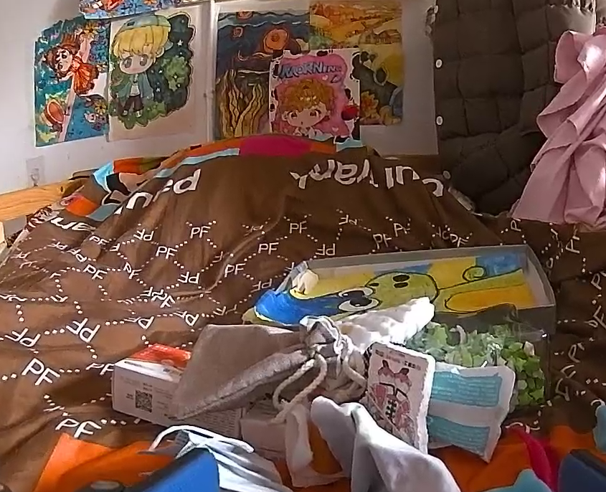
- Work out how much farther the patterned quilt at column 46, row 343 lies from the camera than the grey cloth at column 404, row 487 does.
- Roughly 25.3 centimetres
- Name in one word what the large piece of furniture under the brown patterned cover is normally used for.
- Sleeping
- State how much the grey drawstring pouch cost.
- Can't tell from the photo.
- What's the distance to the grey drawstring pouch at column 247, row 369 from the camera position?
- Roughly 40.0 centimetres
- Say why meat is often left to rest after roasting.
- So it keeps its juices.
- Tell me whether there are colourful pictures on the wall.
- Yes, there are several.
